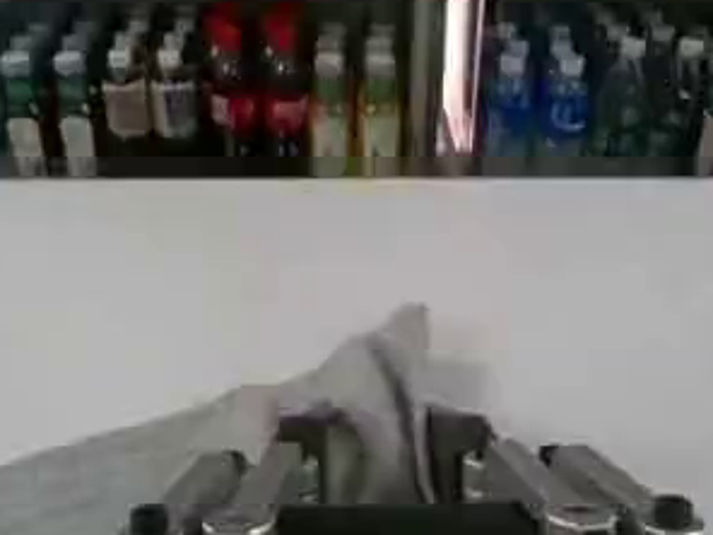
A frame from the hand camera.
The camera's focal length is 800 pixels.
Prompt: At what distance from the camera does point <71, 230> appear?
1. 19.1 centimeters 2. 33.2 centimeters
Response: 2. 33.2 centimeters

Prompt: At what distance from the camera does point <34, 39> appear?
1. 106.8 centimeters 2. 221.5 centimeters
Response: 1. 106.8 centimeters

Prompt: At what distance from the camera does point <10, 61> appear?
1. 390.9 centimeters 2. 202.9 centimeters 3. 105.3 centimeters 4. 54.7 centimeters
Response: 3. 105.3 centimeters

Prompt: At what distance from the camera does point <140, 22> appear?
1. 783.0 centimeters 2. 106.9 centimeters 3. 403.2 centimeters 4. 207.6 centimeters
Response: 2. 106.9 centimeters

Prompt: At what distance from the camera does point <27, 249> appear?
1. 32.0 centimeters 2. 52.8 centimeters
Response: 1. 32.0 centimeters

